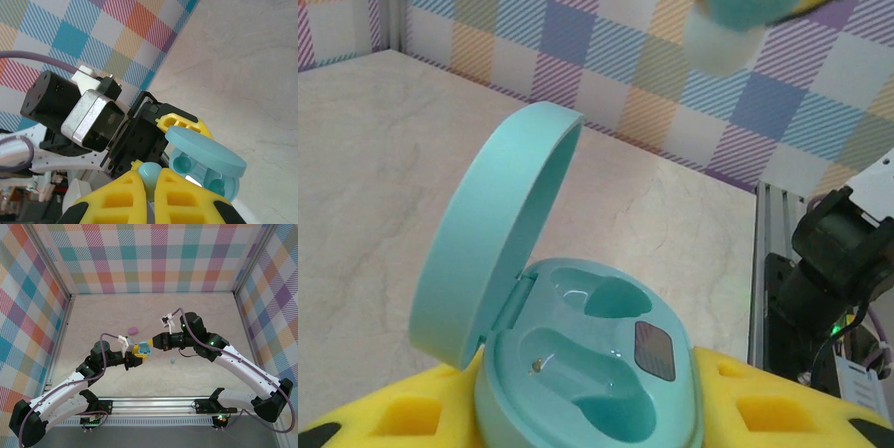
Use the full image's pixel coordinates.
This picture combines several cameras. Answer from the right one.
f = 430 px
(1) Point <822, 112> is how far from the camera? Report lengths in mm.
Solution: 647 millimetres
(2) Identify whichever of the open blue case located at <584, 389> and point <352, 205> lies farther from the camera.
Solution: Point <352, 205>
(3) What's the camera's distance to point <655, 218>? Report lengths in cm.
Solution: 55.8 centimetres
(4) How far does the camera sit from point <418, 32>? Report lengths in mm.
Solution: 797 millimetres
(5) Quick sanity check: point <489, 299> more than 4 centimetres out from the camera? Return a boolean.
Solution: True
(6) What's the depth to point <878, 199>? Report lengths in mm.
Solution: 361 millimetres
